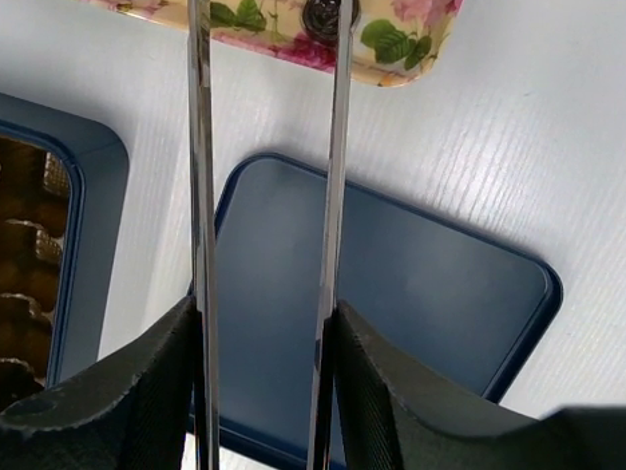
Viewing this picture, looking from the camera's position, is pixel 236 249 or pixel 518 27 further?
pixel 236 249

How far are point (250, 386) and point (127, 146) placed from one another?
0.160m

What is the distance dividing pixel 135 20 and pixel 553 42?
200 mm

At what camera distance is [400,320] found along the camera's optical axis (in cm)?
29.9

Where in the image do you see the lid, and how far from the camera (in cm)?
(379, 275), 29.1 cm

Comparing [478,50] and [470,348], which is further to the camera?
[470,348]

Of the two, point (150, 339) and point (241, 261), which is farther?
point (241, 261)

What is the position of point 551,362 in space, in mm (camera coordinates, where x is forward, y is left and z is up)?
(301, -133, -71)

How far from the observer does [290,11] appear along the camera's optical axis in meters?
0.250

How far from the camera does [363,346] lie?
10.5cm

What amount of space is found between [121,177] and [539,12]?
21.9 centimetres

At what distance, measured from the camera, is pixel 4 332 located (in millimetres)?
288

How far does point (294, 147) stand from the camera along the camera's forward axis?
10.73 inches

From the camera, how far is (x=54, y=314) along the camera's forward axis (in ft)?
0.844

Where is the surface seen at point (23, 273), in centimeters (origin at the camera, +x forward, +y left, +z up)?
(28.2, 16.3, -2.2)

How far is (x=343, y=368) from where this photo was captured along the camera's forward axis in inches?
4.42

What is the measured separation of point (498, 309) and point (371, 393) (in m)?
0.224

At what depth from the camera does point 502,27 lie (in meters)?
0.249
